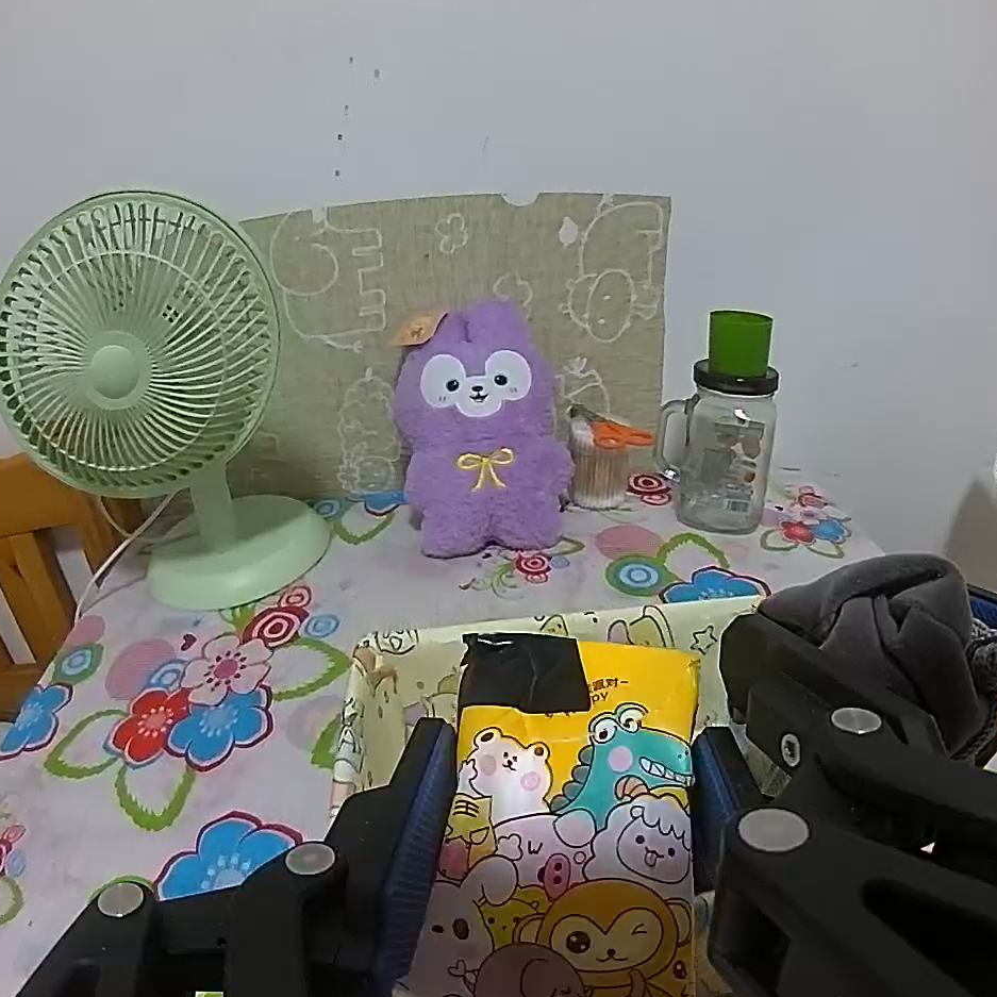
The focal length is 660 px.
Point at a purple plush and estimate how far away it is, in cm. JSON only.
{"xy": [476, 393], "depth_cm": 51.0}
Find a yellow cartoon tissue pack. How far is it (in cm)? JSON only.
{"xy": [559, 912], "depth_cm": 9.6}
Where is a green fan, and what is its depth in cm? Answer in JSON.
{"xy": [133, 321], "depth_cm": 31.2}
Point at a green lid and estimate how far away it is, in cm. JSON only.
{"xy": [735, 331], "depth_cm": 48.0}
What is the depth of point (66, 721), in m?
0.348
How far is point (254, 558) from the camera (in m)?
0.494
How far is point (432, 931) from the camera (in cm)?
9.4
